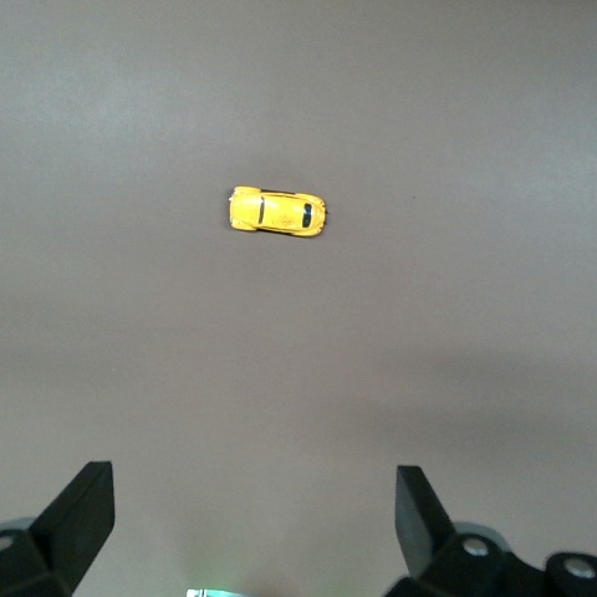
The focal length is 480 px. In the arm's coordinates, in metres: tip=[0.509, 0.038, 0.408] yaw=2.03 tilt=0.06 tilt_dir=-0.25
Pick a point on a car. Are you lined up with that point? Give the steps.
Car: at (277, 213)
Where the gripper would land: (291, 295)
Gap right in the image ~ -0.012 m
Gap up in the image ~ 0.095 m
Image right, in the arm's axes = (cos(yaw), sin(yaw)) = (cos(2.03), sin(2.03)) = (-0.443, 0.896)
Image up, in the arm's axes = (-sin(yaw), cos(yaw)) = (-0.896, -0.443)
Move = gap right * image right + gap up * image up = -0.012 * (-0.443, 0.896) + 0.095 * (-0.896, -0.443) = (-0.080, -0.053) m
New position = tip + move = (0.509, 0.038) + (-0.080, -0.053) = (0.429, -0.015) m
Length of the move = sqrt((-0.080)**2 + (-0.053)**2) = 0.096 m
Lined up (within 0.02 m)? 0.096 >= 0.02, so no
